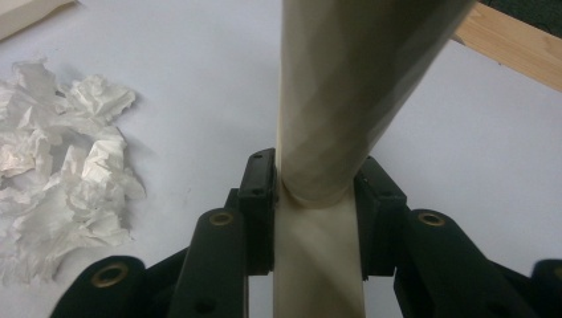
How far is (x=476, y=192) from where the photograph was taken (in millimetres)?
192

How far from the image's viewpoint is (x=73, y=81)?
0.197 metres

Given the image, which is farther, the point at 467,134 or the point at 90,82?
the point at 467,134

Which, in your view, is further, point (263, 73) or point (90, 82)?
point (263, 73)

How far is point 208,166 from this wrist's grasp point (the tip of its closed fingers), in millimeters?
96

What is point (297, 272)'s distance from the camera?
0.079 metres

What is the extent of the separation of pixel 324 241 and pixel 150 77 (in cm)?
19.4

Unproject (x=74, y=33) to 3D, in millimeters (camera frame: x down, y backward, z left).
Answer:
(-101, -231, 166)

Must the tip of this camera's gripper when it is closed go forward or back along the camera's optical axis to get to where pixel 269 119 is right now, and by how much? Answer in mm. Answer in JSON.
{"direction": "forward", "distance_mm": 95}

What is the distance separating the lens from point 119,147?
7.14 inches

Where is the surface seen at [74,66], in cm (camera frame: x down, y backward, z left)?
(-7.0, -21.7, 15.6)

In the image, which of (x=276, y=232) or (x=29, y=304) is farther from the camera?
(x=29, y=304)

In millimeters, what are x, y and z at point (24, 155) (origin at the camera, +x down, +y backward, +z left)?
(-2, -172, 154)

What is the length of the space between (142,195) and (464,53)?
0.906 feet

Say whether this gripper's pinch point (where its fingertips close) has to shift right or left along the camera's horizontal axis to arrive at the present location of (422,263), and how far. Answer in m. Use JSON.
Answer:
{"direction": "right", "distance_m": 0.020}

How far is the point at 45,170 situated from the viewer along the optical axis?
177 millimetres

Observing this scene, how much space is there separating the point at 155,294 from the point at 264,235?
3.0 cm

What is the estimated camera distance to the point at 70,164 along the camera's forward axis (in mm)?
167

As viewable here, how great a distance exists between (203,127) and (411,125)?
15.1 cm

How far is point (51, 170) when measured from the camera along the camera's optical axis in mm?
180

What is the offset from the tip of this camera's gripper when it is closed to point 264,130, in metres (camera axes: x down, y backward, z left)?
(-0.026, -0.091, 0.020)

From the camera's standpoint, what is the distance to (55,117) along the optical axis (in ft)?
0.571

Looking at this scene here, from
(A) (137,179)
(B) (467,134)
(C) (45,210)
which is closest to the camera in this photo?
(C) (45,210)

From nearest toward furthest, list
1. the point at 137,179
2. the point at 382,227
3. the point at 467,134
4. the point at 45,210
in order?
1. the point at 382,227
2. the point at 45,210
3. the point at 137,179
4. the point at 467,134

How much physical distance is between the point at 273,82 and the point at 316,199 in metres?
0.154

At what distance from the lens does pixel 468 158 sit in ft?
0.664

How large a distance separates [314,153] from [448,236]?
3.5 centimetres
